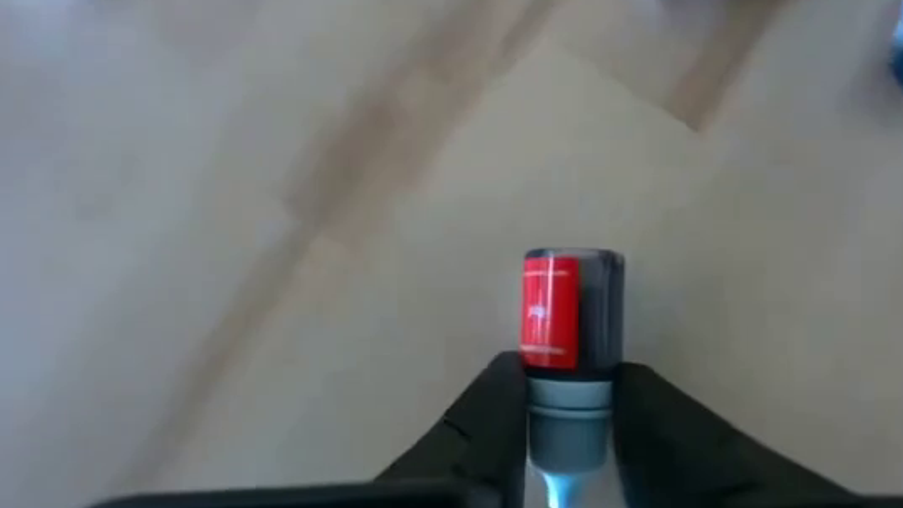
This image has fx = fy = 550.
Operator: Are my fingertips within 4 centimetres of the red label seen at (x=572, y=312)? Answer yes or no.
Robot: yes
